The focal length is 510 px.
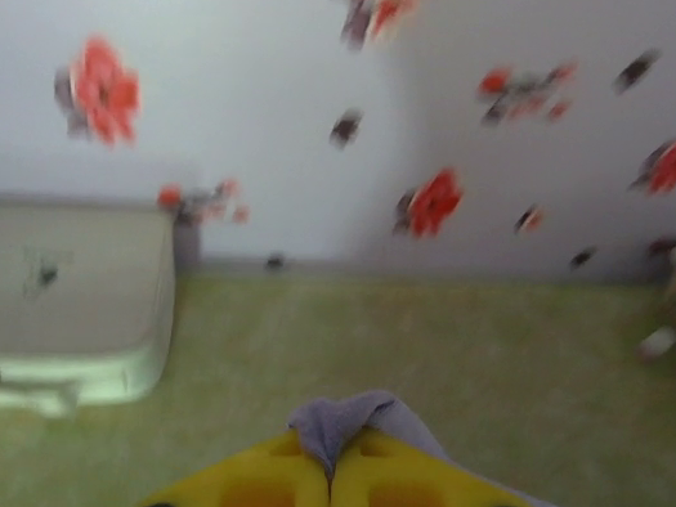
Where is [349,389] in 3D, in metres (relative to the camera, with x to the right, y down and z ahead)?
(0.014, 0.164, 0.608)

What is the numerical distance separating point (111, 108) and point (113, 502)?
1.322 feet

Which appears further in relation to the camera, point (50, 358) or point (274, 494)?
point (50, 358)

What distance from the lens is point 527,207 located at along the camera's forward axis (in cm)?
71.4

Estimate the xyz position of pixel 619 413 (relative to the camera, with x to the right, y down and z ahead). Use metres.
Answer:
(0.363, 0.206, 0.652)

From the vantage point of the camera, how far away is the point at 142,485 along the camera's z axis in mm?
492

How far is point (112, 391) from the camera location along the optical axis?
1.711 feet

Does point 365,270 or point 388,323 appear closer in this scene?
point 388,323

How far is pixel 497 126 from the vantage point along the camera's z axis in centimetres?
61.2

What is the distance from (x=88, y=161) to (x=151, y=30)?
181 millimetres

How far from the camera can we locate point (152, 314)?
52.6cm

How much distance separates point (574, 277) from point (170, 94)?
678mm

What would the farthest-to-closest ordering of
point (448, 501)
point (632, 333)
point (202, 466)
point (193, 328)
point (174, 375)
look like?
point (632, 333) > point (193, 328) > point (174, 375) > point (202, 466) > point (448, 501)

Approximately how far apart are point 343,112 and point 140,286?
29.6cm

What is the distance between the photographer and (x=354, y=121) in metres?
0.58

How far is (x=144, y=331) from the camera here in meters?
0.51

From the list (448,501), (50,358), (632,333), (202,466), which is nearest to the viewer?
(448,501)

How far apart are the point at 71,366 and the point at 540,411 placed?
0.54 m

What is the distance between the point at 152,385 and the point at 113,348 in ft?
0.30

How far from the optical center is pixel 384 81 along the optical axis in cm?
55.4

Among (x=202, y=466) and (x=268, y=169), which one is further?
(x=268, y=169)

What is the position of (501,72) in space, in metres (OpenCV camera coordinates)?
(0.179, -0.199, 0.562)

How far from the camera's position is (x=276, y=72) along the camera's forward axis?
531 millimetres
